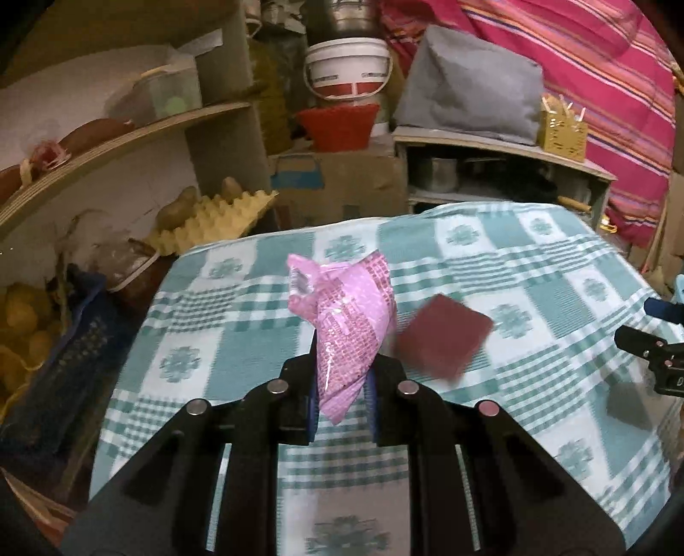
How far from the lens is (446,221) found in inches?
13.60

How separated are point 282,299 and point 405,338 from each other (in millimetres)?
133

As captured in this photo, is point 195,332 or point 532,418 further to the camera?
point 195,332

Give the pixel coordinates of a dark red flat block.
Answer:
(445, 338)

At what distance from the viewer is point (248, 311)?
26.1 cm

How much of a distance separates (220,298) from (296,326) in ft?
0.352

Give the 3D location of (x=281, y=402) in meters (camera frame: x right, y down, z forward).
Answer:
(-0.018, 0.039, 0.071)

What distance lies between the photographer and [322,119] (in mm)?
615

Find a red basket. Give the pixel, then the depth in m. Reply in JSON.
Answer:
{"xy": [338, 126], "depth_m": 0.626}

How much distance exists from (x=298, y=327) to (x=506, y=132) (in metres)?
0.819

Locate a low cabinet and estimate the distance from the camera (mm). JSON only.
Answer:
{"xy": [505, 171], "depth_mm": 815}

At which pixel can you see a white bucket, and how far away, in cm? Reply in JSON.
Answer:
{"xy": [349, 69], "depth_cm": 66.9}

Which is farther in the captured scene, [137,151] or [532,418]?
[137,151]

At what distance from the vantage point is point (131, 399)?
0.566 ft

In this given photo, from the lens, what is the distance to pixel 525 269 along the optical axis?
0.266m

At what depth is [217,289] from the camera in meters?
0.294

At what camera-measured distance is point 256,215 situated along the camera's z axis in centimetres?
58.1

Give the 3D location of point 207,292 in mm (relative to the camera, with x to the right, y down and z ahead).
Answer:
(-164, 25, 292)

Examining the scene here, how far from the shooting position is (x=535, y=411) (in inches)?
5.44

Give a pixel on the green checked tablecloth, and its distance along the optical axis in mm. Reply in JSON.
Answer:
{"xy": [535, 300], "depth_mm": 226}

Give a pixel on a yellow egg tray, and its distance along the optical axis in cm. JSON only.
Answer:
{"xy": [214, 218], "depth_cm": 58.5}

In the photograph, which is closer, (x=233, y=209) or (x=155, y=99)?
(x=155, y=99)

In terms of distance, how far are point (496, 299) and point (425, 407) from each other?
8.57 inches
